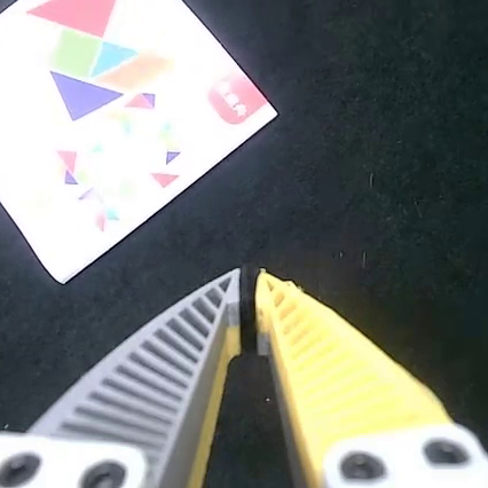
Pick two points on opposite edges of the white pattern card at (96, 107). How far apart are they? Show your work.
Real span ≈ 9.8 cm
Edges: (15, 4), (169, 200)
Apparent span = √((169 − 15)² + (200 − 4)²) = 249 px
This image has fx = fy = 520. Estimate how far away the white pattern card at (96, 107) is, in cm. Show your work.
Distance = focal length × real span ÷ apparent span = 520 × 9.8 ÷ 249 = 20.5 cm
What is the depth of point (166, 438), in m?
0.083
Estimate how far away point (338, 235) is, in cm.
18.7
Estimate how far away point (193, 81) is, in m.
0.195
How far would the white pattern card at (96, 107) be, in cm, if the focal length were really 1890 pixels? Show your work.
Distance = focal length × real span ÷ apparent span = 1890 × 9.8 ÷ 249 = 74.4 cm
